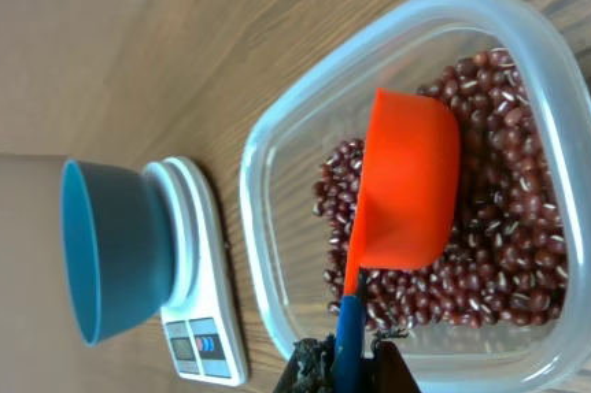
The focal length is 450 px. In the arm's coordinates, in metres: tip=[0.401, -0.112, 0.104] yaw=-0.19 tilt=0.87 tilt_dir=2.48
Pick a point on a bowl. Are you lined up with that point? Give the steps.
Bowl: at (501, 360)
Where the gripper would land if lowered straight down: (521, 299)
Error right in the image ≈ 0.007 m (measured in the arm's xy plane; from this camera angle, the point appears left of the landing spot)
Error up in the image ≈ -0.011 m
Image right, in the arm's axes = (cos(yaw), sin(yaw)) = (cos(-0.19), sin(-0.19)) = (0.982, -0.189)
Image up, in the arm's axes = (-sin(yaw), cos(yaw)) = (0.189, 0.982)
Move = error right * image right + error up * image up = 0.007 * (0.982, -0.189) + (-0.011) * (0.189, 0.982) = (0.005, -0.012) m
Goal = tip + move = (0.401, -0.112) + (0.005, -0.012) = (0.406, -0.124) m
Length of the move = sqrt(0.005^2 + (-0.012)^2) = 0.013 m
Lined up (within 0.02 m)? 0.013 < 0.02, so yes
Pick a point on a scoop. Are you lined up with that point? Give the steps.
Scoop: at (410, 169)
Where the gripper would land if lowered straight down: (521, 299)
Error right in the image ≈ -0.023 m
Error up in the image ≈ 0.041 m
Image right, in the arm's axes = (cos(yaw), sin(yaw)) = (cos(-0.19), sin(-0.19)) = (0.982, -0.189)
Image up, in the arm's axes = (-sin(yaw), cos(yaw)) = (0.189, 0.982)
Move = error right * image right + error up * image up = -0.023 * (0.982, -0.189) + 0.041 * (0.189, 0.982) = (-0.015, 0.045) m
Goal = tip + move = (0.401, -0.112) + (-0.015, 0.045) = (0.386, -0.067) m
Length of the move = sqrt((-0.015)^2 + 0.045^2) = 0.047 m
Lined up (within 0.02 m)? 0.047 >= 0.02, so no
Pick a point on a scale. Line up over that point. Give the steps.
Scale: at (199, 319)
Where the gripper would land if lowered straight down: (521, 299)
Error right in the image ≈ -0.325 m
Error up in the image ≈ -0.099 m
Image right, in the arm's axes = (cos(yaw), sin(yaw)) = (cos(-0.19), sin(-0.19)) = (0.982, -0.189)
Image up, in the arm's axes = (-sin(yaw), cos(yaw)) = (0.189, 0.982)
Move = error right * image right + error up * image up = -0.325 * (0.982, -0.189) + (-0.099) * (0.189, 0.982) = (-0.338, -0.036) m
Goal = tip + move = (0.401, -0.112) + (-0.338, -0.036) = (0.063, -0.148) m
Length of the move = sqrt((-0.338)^2 + (-0.036)^2) = 0.340 m
Lined up to begin with (within 0.02 m)? 0.340 >= 0.02, so no
